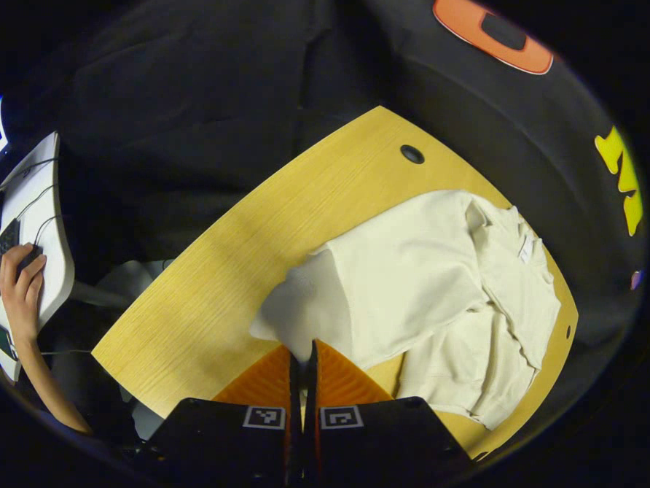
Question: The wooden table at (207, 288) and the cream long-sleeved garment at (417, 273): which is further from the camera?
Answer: The cream long-sleeved garment

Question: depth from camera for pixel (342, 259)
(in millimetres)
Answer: Roughly 273 millimetres

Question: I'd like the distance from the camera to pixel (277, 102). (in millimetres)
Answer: Roughly 544 millimetres

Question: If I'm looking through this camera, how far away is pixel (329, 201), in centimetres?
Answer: Roughly 31.2 centimetres

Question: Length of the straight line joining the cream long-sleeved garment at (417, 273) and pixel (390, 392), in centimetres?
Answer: Roughly 17.3 centimetres

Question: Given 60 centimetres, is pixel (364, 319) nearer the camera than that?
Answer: Yep

